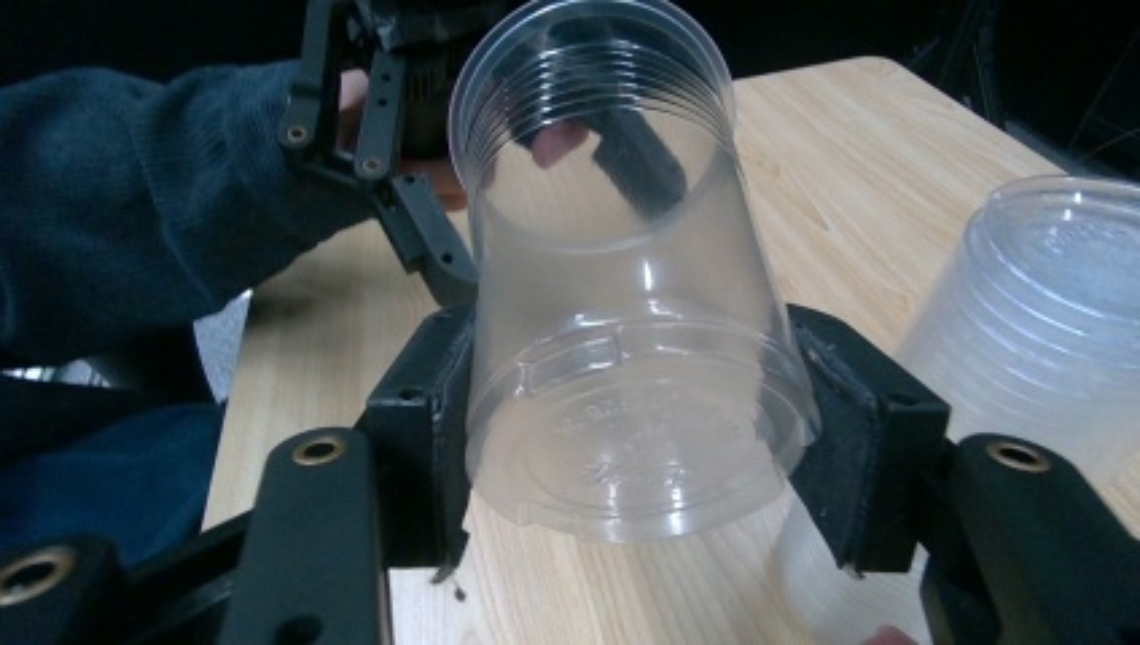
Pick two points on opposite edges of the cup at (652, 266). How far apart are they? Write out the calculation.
True span ≈ 4.2 cm
Edge pixels: (479, 276), (764, 260)
Span in pixels = √((764 − 479)² + (276 − 260)²) = 285 px
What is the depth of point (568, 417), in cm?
7.4
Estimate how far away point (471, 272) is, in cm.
15.4
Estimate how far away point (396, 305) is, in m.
0.39
